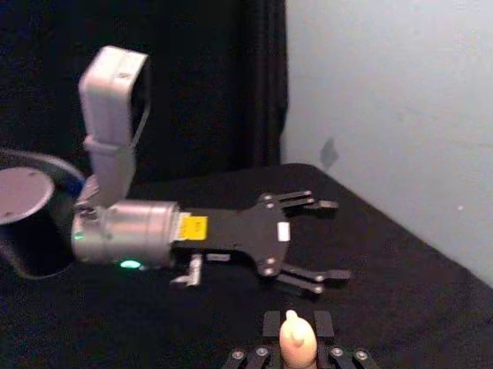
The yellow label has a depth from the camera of 0.294 m.
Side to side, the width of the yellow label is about 0.024 m.
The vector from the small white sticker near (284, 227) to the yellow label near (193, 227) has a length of 0.078 m.
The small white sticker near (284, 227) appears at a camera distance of 0.305 m.
